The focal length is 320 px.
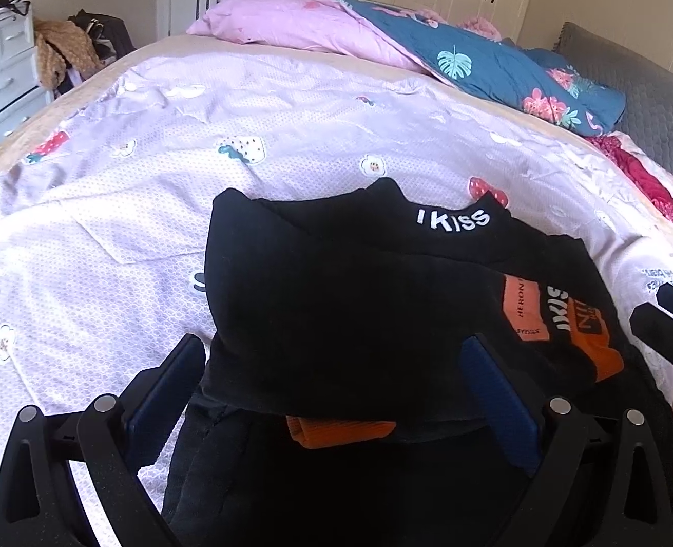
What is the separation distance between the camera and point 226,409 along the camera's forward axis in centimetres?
14.5

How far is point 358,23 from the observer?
2.662 feet

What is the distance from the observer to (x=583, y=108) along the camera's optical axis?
82.4 centimetres

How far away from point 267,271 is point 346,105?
35.9 centimetres

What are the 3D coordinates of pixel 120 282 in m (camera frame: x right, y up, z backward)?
(-0.153, -0.009, -0.187)

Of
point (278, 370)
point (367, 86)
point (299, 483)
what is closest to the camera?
point (299, 483)

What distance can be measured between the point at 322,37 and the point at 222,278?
3.303 ft

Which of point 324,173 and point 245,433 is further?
point 324,173

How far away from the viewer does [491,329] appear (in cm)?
21.0

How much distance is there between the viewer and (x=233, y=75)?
17.53 inches

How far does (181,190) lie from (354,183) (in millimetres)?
172

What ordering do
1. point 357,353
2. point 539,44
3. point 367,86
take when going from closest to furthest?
1. point 357,353
2. point 367,86
3. point 539,44

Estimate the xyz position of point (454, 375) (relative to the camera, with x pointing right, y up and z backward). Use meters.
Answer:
(0.073, -0.065, -0.182)

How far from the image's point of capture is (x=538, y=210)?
370 mm

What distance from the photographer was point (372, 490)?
5.15 inches

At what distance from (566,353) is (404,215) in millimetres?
188

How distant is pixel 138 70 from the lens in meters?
0.422

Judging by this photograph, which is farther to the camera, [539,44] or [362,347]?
[539,44]

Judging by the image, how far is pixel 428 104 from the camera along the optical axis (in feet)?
1.824

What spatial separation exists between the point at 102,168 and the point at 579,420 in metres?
0.395

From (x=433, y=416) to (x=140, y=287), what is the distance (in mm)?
202

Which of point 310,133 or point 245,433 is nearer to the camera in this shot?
point 245,433

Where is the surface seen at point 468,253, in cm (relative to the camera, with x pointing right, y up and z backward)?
(11.9, 1.6, -26.8)
